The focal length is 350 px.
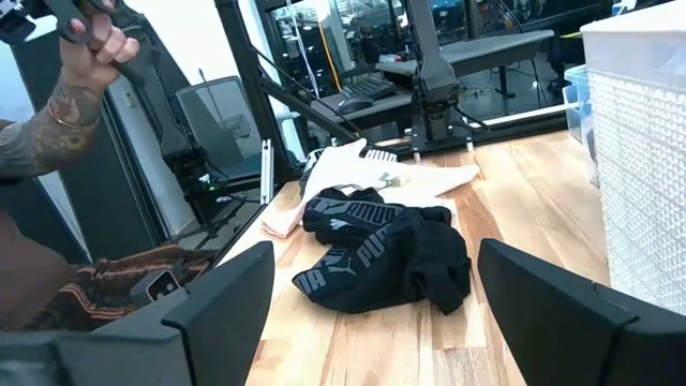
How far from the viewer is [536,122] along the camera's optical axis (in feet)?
2.364

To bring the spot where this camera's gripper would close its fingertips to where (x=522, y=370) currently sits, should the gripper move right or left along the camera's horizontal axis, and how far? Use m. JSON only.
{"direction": "right", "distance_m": 0.033}

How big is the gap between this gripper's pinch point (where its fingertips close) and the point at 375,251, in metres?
0.247

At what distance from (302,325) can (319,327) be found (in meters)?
0.021

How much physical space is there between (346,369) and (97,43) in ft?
1.617

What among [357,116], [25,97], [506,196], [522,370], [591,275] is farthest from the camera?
[25,97]

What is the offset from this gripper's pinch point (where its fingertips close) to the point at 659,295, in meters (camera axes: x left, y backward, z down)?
(-0.181, -0.103, 0.043)

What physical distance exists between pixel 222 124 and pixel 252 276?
2.880 m

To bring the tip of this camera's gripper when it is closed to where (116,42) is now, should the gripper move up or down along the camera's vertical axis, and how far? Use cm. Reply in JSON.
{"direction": "up", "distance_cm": 21.9}

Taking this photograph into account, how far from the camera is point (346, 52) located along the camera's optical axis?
10.203 ft

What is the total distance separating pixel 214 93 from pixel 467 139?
7.957 ft

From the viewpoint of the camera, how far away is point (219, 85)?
266.4 cm

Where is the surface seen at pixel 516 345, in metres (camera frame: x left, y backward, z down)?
(-0.043, -0.088, 0.038)

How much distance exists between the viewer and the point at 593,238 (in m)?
0.359

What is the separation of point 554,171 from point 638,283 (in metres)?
0.323

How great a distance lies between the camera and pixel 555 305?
0.073 metres

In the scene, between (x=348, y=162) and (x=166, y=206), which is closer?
(x=348, y=162)

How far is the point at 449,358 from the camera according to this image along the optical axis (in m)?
0.277

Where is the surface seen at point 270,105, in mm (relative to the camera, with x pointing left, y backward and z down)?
(174, -795, -203)

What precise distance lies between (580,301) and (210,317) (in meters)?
0.071

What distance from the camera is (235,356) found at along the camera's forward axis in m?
0.078

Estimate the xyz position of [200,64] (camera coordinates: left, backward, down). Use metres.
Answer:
(1.148, -2.727, -1.019)

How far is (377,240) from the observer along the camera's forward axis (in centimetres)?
35.6

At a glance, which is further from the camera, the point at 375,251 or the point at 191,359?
the point at 375,251

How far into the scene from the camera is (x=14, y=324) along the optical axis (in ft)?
1.505

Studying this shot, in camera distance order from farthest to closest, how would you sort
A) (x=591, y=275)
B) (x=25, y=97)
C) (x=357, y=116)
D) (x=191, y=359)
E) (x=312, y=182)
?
(x=25, y=97), (x=357, y=116), (x=312, y=182), (x=591, y=275), (x=191, y=359)

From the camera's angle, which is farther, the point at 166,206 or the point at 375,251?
the point at 166,206
